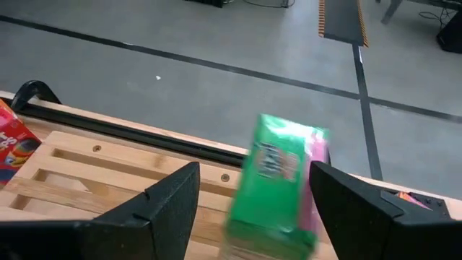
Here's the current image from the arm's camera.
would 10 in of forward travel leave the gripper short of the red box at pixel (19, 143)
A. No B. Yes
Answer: A
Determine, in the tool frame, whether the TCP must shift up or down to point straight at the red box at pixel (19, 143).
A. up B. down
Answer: B
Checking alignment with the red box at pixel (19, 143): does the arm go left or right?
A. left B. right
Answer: A
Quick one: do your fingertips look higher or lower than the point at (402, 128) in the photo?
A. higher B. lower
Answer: B
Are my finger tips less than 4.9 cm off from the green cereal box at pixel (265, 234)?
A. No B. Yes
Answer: B
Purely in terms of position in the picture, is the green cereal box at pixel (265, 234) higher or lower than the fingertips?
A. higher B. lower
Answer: B
